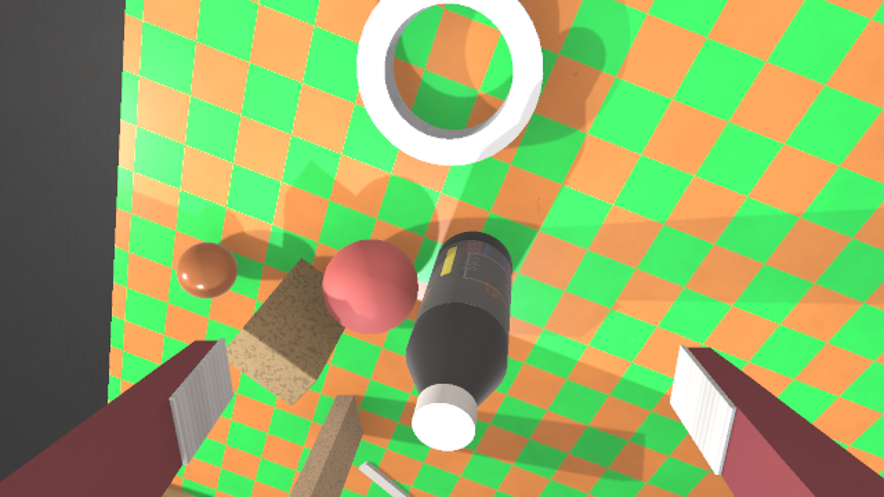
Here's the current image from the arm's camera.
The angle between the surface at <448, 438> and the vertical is 90 degrees.
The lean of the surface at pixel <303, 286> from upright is 0 degrees.
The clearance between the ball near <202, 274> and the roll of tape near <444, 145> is 15.9 centimeters.
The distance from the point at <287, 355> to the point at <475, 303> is 12.8 centimeters.
